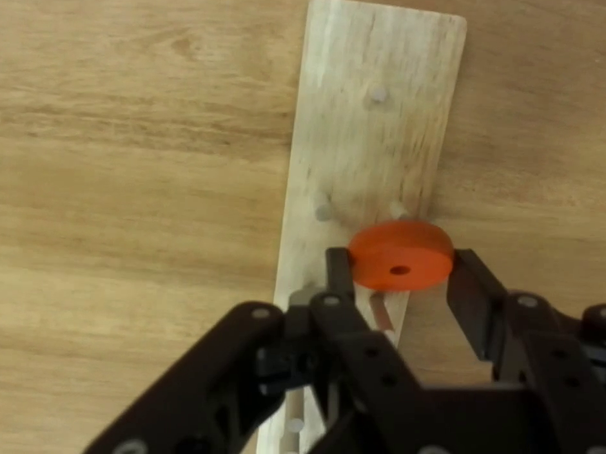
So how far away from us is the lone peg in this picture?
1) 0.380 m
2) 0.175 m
2
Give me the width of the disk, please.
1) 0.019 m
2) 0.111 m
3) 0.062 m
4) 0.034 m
4
